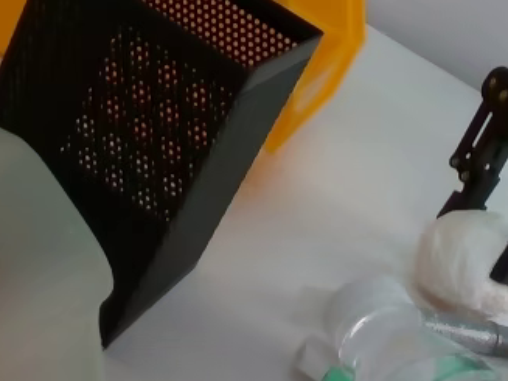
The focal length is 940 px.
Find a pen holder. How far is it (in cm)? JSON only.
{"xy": [149, 70], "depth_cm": 27.8}
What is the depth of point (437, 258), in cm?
41.9
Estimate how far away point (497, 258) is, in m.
0.414
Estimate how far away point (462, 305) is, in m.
0.410
